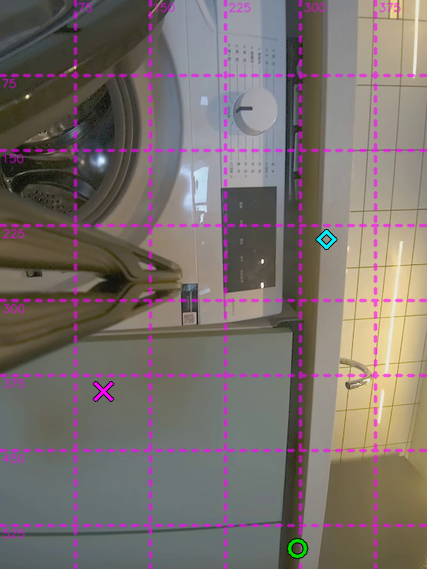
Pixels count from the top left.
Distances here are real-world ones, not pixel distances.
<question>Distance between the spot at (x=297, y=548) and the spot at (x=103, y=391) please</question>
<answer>about 470 mm</answer>
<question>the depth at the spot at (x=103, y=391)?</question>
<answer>about 442 mm</answer>
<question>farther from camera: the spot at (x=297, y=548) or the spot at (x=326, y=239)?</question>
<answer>the spot at (x=297, y=548)</answer>
